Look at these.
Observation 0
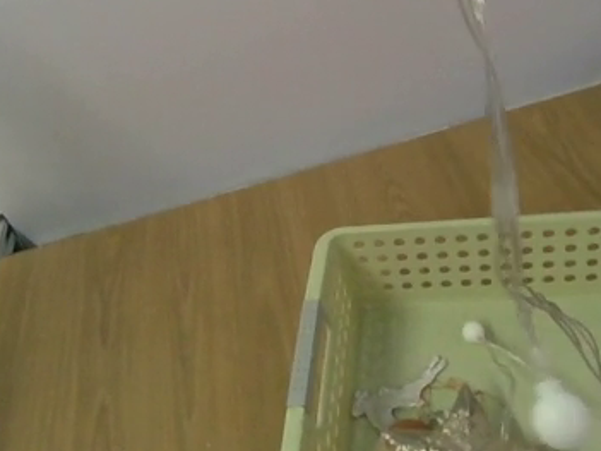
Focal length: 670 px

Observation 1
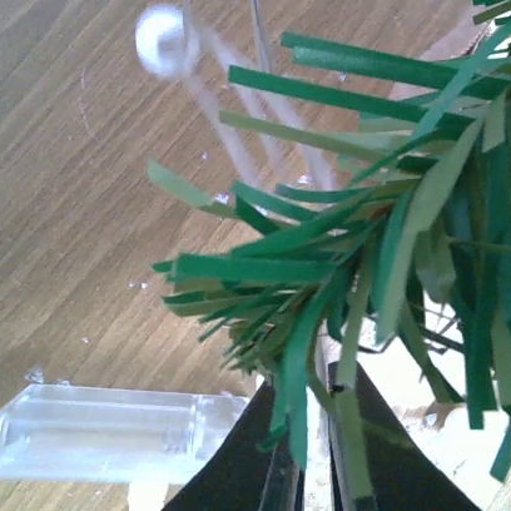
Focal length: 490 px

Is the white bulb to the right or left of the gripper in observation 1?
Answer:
Left.
